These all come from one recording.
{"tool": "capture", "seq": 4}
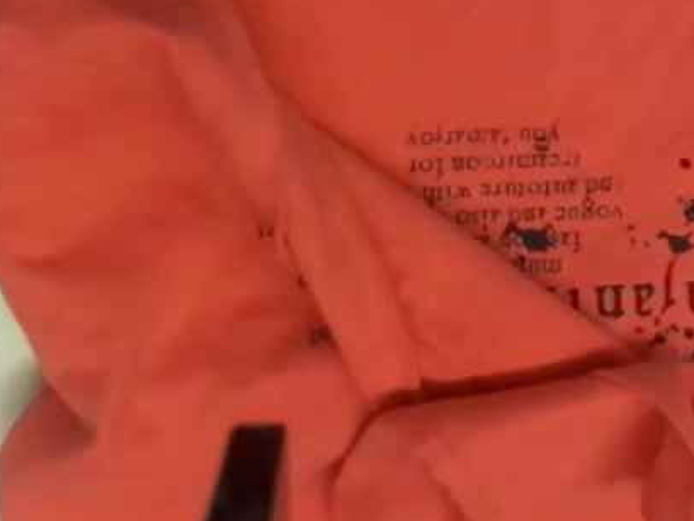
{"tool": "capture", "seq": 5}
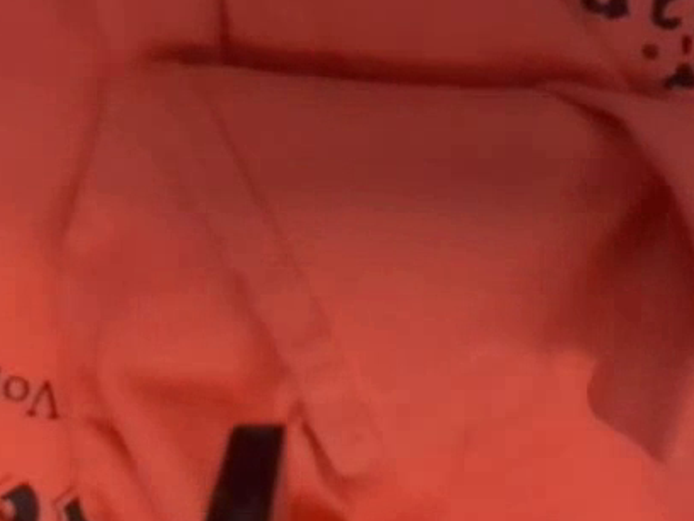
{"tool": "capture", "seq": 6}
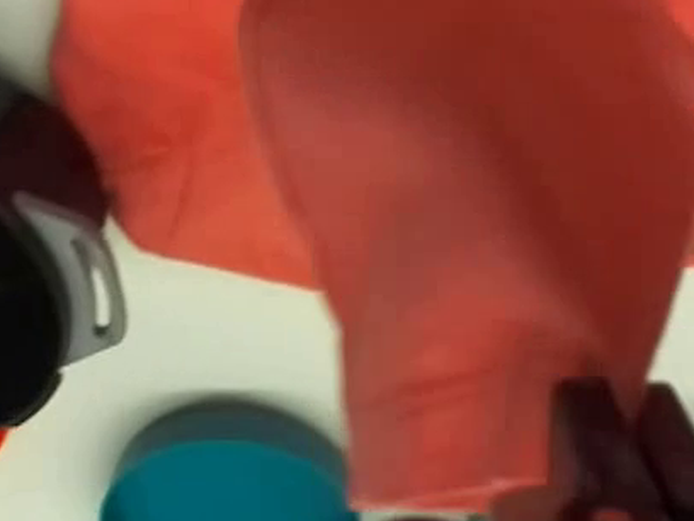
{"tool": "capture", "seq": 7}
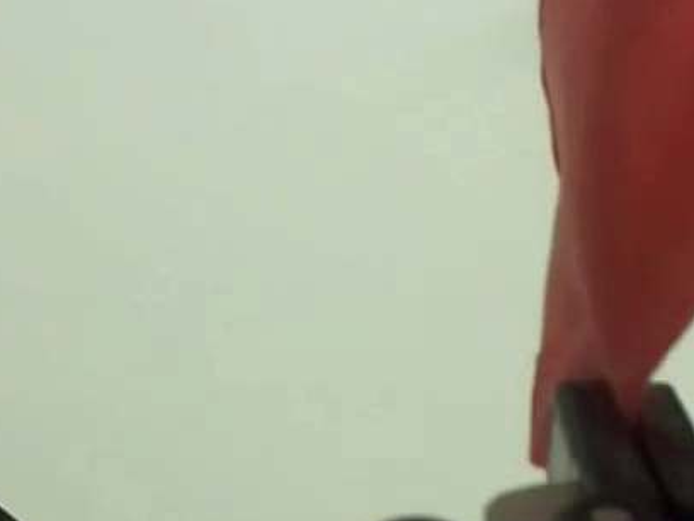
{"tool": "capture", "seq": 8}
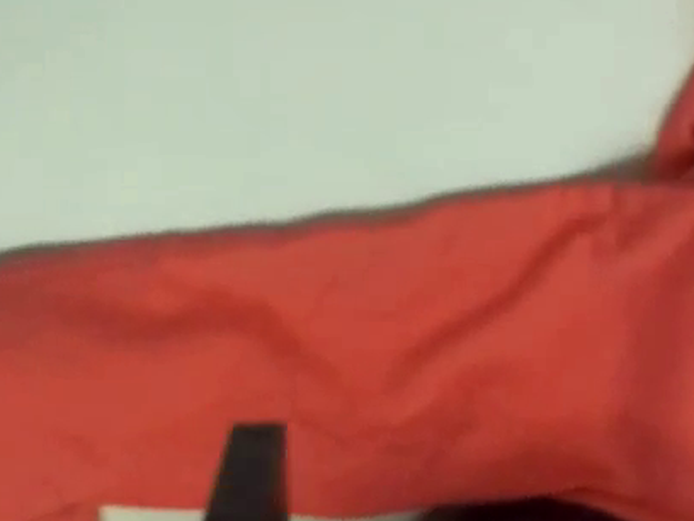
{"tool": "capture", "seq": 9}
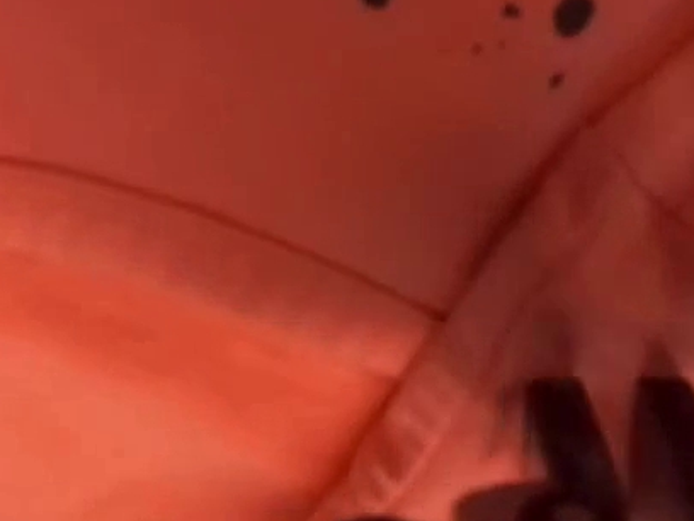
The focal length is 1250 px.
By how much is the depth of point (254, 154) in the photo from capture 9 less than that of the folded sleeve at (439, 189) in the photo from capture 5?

1.8 inches

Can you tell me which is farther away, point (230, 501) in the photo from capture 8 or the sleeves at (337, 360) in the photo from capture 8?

the sleeves at (337, 360) in the photo from capture 8

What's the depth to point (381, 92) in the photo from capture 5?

8.0 inches

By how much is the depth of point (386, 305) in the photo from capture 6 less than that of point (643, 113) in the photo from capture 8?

7.8 inches

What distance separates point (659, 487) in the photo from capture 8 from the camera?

16.2 inches

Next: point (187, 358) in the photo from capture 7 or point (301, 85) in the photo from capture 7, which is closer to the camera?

point (301, 85) in the photo from capture 7

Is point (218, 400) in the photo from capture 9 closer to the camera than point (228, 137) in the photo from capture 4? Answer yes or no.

yes

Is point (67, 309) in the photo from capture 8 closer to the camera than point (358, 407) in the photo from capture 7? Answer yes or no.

yes

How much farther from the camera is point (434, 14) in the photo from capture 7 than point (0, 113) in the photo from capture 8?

3.5 inches

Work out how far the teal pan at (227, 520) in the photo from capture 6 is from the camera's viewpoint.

22.0 inches

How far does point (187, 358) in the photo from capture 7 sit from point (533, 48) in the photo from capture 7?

9.6 inches

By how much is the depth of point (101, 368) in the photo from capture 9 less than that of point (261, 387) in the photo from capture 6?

13.7 inches

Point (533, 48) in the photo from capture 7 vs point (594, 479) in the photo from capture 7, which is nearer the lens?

point (594, 479) in the photo from capture 7

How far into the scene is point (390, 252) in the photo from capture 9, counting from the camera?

6.6 inches

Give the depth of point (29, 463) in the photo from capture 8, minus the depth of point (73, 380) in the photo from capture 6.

-4.2 inches

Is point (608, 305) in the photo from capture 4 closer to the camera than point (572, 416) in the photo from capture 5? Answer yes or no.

no

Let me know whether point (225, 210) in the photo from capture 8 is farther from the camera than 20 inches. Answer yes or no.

no

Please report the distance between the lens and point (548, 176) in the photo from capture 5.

8.1 inches

